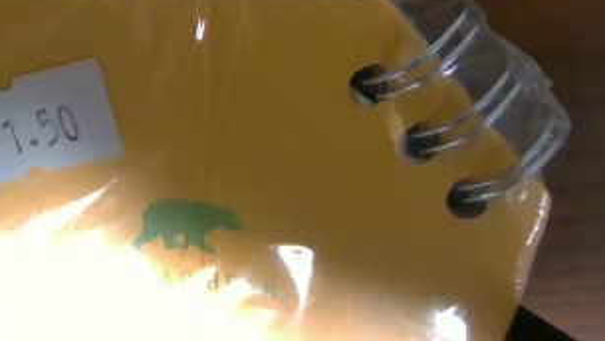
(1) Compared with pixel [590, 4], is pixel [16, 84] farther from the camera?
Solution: Nope.
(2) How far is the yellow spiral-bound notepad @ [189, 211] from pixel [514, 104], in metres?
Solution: Approximately 0.038 m.
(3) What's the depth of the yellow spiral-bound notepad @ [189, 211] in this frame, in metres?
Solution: Approximately 0.069 m.
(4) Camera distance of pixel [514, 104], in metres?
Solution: Approximately 0.076 m.
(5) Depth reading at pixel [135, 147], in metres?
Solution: Approximately 0.066 m.
